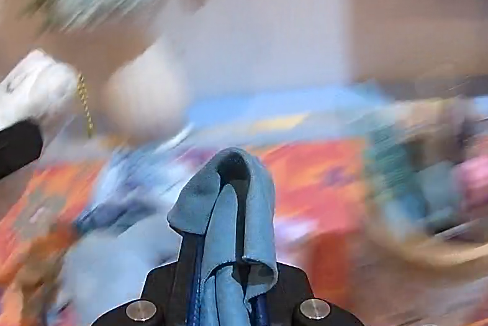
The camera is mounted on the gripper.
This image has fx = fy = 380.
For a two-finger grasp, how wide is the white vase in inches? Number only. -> 3.8
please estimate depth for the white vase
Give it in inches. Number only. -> 15.6
